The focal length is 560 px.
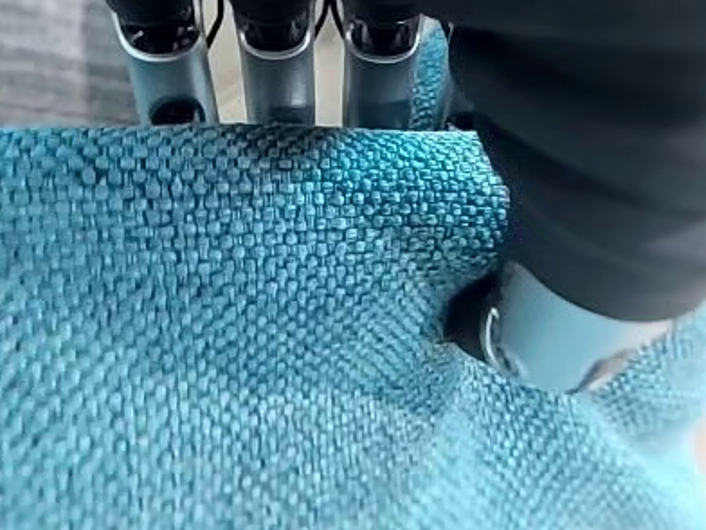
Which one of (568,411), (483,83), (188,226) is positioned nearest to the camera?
(483,83)

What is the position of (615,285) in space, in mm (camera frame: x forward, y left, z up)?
(74, -34, -3)

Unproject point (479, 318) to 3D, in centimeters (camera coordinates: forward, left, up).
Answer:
(10.4, -2.4, -1.0)

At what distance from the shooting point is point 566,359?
91 mm

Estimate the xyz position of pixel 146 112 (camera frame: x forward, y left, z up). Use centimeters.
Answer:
(12.8, 4.7, 3.5)

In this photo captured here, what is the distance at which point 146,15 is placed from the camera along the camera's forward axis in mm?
102

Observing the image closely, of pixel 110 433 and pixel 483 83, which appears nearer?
pixel 483 83

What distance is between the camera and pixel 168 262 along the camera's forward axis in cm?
9.8

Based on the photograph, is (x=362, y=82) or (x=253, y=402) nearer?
(x=253, y=402)

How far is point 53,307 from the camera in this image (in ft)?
0.320

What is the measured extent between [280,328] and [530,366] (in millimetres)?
45

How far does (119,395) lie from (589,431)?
10.6 centimetres

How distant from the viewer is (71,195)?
0.096 meters

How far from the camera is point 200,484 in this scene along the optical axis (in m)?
0.101

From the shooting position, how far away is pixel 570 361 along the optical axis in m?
0.091

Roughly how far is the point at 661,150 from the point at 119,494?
9.6cm

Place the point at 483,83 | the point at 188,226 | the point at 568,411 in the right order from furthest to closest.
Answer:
the point at 568,411, the point at 188,226, the point at 483,83

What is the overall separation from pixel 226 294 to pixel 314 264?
0.054ft

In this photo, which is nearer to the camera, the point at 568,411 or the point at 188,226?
the point at 188,226

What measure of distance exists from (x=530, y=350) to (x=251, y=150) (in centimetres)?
5.9

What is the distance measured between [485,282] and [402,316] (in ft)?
0.060

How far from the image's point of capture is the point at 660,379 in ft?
0.468

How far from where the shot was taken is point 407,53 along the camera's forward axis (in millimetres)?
134
